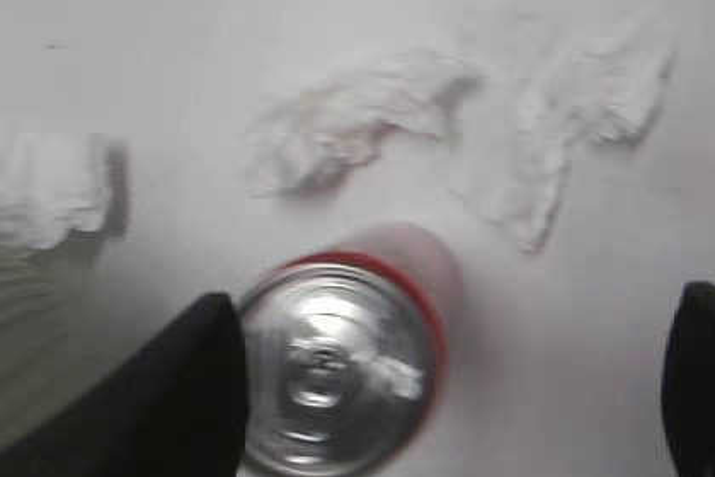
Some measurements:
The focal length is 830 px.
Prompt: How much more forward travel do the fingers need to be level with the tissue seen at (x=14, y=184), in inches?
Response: approximately 8.1 in

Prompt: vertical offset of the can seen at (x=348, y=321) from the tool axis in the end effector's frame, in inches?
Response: down: 1.5 in

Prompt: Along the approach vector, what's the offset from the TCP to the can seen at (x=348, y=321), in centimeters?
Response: approximately 6.6 cm

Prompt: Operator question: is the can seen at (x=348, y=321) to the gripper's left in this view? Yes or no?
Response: yes

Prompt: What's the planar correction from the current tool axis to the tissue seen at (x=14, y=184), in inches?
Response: left: 6.7 in, then down: 2.5 in

